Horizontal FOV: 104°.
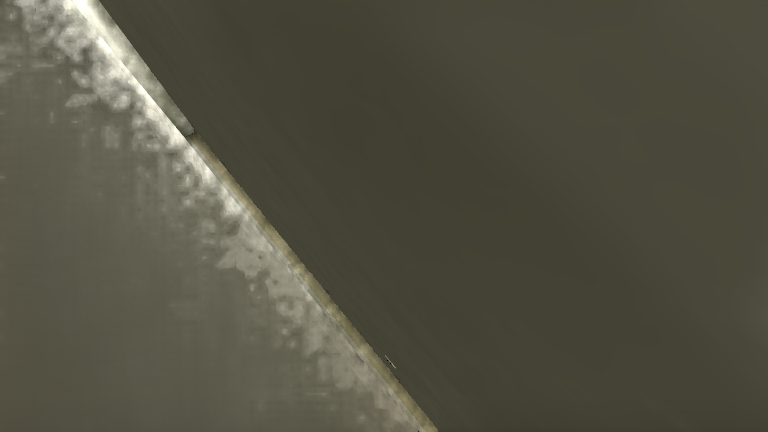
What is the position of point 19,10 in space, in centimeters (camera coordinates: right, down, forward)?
(-20.0, -11.3, 16.6)

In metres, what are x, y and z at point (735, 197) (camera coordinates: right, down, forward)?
(0.070, -0.004, 0.060)

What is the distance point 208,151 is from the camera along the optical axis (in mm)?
2490

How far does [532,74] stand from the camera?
76 mm

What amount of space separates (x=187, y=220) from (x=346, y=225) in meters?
0.19

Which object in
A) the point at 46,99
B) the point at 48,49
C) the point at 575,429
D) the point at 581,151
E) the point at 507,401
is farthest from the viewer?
the point at 507,401

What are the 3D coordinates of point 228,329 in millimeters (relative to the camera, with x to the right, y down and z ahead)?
(-50, 37, 98)

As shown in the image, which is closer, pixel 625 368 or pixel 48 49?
pixel 625 368

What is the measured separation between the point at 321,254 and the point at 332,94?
64.2 cm

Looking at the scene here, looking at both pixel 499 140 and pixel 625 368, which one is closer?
pixel 499 140

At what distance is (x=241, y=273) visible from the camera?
198 millimetres

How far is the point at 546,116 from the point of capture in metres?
0.08

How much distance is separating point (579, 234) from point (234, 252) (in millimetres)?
231

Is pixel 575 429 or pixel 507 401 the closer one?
pixel 575 429

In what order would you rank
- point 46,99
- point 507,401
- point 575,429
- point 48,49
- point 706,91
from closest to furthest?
point 706,91 < point 46,99 < point 48,49 < point 575,429 < point 507,401

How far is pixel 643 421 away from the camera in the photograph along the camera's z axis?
132 millimetres

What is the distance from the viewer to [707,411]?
0.10 metres

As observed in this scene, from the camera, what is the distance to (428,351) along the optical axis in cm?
44.2

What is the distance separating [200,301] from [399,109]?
101 mm

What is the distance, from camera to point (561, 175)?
0.09m

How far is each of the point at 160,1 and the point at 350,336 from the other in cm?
217.7

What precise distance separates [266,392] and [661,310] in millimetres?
118

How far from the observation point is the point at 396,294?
1.205 ft
